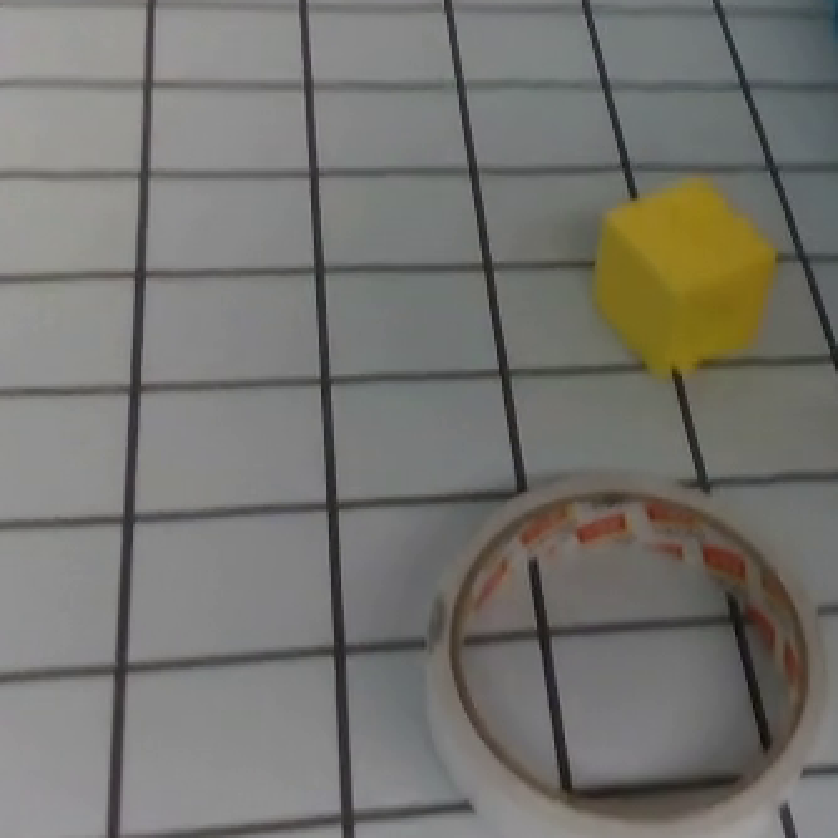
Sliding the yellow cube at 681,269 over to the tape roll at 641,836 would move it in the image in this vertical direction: down.
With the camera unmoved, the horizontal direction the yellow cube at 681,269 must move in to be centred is left.
